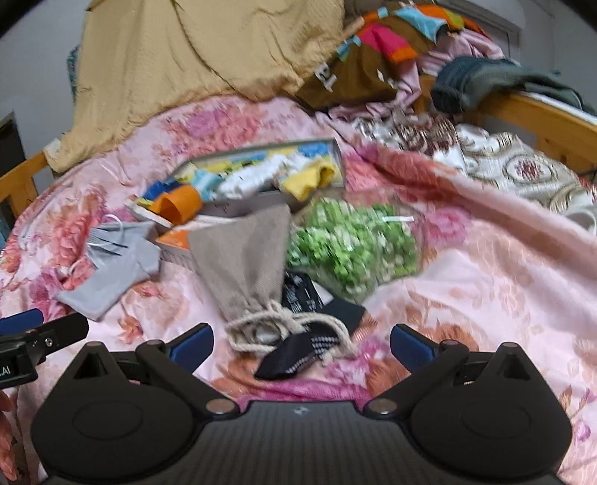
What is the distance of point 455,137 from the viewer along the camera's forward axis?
1.213ft

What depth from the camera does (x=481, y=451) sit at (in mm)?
34

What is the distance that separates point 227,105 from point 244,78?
10.4cm

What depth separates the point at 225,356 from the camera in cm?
21.6

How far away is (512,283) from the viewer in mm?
217

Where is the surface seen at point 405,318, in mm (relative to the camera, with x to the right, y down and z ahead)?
(83, 49, 211)

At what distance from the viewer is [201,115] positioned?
2.431 feet

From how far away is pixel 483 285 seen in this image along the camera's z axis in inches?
8.74

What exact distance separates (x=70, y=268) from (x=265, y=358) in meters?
0.335

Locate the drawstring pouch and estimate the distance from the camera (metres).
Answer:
(243, 254), 0.253 metres

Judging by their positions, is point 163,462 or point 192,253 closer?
point 163,462

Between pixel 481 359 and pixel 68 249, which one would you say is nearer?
pixel 481 359

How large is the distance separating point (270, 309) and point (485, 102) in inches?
20.32

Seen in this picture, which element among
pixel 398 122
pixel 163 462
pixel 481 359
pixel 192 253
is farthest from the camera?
pixel 398 122

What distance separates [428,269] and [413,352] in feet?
0.605

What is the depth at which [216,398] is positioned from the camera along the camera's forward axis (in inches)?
2.30

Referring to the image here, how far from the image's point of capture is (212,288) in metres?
0.233

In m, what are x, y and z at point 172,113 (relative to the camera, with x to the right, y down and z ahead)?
(-0.423, -0.475, 0.741)
